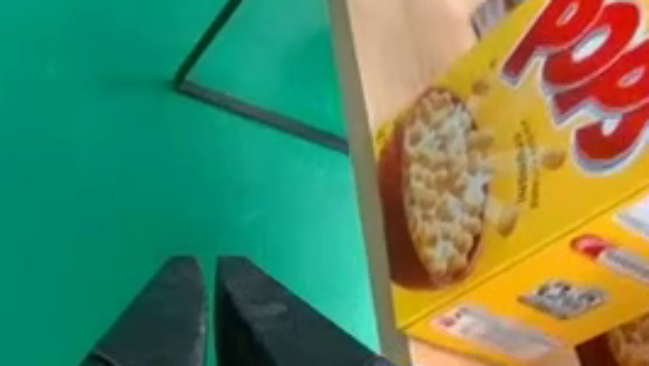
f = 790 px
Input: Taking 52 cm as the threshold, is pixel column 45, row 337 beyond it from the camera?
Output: Nope.
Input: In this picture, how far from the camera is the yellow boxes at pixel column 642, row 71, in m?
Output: 0.178 m.
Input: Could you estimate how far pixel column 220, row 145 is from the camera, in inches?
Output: 17.4 in.
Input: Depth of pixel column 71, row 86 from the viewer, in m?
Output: 0.398 m.
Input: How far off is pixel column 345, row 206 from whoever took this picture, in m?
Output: 0.477 m.
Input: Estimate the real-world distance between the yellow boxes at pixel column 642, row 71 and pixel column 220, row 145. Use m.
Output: 0.290 m.
